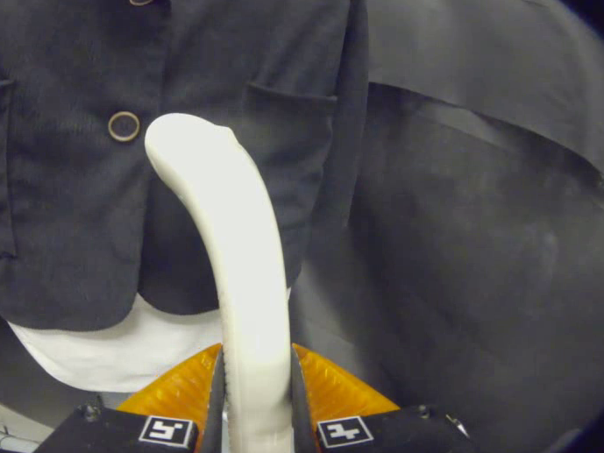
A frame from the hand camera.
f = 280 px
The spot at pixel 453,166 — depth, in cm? Roughly 35.1 centimetres
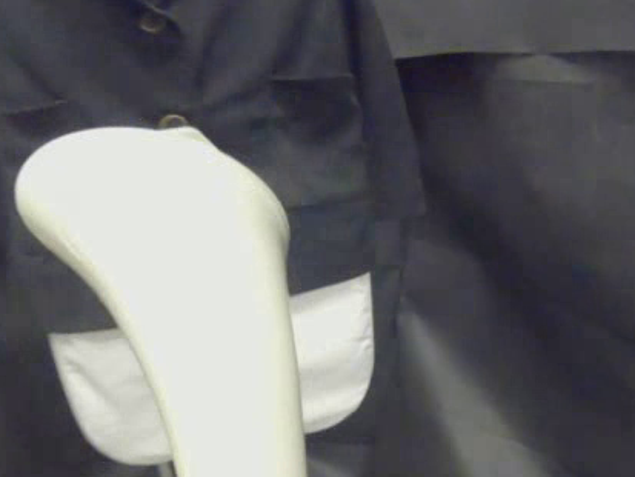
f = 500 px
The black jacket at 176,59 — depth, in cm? Roughly 43.3 centimetres
